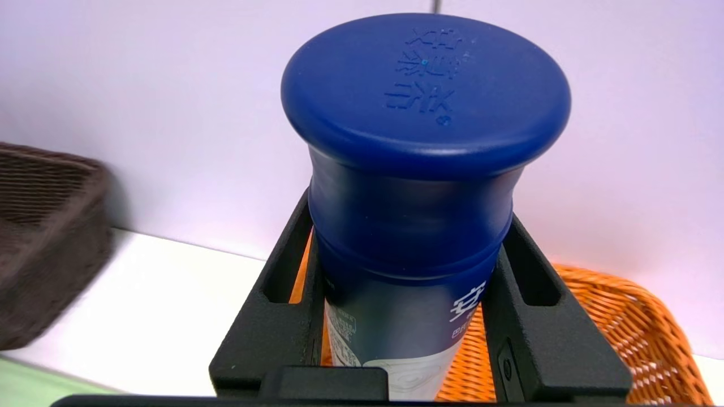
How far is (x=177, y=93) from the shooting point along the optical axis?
308 mm

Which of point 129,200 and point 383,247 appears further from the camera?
point 129,200

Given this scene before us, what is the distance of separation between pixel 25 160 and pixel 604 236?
1.789ft

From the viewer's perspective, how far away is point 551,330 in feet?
0.220

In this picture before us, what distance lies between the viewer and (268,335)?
6.8 centimetres

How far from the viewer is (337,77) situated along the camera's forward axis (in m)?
0.064

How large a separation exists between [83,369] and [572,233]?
0.437m

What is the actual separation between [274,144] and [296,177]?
3.5 centimetres

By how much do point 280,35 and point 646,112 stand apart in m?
0.249

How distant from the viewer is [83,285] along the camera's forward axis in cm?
38.5

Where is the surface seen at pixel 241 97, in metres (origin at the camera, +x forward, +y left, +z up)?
(0.296, 0.100, 0.088)

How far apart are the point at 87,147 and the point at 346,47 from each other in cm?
41.5

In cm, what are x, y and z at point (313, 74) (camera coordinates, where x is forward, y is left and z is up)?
(6.5, 0.9, 2.3)

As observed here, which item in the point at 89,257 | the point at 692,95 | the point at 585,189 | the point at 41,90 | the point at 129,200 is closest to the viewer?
the point at 692,95

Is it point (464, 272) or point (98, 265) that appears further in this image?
point (98, 265)

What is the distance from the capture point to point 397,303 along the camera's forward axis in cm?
7.8

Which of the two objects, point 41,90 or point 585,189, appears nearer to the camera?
point 585,189

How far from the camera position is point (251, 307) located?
7.4 centimetres

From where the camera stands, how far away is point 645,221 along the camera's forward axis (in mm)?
277

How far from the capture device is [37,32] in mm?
301

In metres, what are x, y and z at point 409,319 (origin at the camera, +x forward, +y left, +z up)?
(0.082, -0.010, -0.025)

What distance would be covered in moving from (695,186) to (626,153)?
55 mm

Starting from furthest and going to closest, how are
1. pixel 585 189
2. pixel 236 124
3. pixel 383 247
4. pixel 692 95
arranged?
pixel 236 124 → pixel 585 189 → pixel 692 95 → pixel 383 247
